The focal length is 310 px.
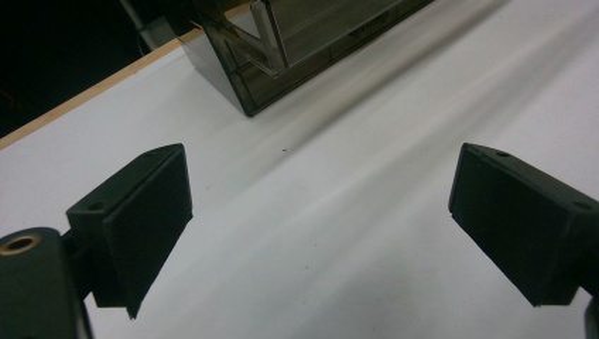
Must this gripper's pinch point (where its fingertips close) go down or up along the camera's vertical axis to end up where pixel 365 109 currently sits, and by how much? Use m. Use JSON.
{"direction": "up", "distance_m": 0.042}

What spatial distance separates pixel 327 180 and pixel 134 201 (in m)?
0.117

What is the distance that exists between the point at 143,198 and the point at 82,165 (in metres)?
0.234

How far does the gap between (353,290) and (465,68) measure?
0.166m

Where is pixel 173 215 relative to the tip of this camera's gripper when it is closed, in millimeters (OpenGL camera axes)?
(-46, -11, 25)

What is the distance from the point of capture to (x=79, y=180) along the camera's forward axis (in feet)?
0.801

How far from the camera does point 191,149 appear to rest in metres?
0.230

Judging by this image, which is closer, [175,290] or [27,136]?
[175,290]

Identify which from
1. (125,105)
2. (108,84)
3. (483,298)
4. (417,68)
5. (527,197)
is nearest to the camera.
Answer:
(527,197)

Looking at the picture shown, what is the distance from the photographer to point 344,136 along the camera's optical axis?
0.636 ft

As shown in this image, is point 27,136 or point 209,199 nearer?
point 209,199

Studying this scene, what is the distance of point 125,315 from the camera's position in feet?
0.501

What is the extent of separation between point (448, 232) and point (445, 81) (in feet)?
0.370

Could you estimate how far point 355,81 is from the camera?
0.229 metres

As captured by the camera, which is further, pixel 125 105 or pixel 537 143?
pixel 125 105

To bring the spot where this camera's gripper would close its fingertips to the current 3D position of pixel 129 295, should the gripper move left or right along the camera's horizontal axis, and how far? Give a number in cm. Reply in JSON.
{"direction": "left", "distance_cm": 4.8}

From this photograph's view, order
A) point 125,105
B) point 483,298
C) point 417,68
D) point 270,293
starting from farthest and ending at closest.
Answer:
1. point 125,105
2. point 417,68
3. point 270,293
4. point 483,298

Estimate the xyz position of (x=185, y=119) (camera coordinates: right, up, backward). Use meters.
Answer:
(-0.097, 0.043, -0.260)

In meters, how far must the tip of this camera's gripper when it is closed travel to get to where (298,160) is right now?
0.080

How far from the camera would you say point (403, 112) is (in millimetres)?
193

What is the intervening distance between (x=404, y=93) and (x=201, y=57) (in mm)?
160

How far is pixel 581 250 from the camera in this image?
0.206ft

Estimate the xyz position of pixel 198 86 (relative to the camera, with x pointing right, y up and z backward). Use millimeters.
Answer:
(-96, 79, -292)

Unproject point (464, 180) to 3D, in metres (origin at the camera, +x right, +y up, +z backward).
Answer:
(0.050, -0.003, -0.092)

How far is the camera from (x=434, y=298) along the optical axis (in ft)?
0.393

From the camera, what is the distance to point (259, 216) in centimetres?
17.0

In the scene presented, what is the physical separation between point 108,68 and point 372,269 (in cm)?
167.8
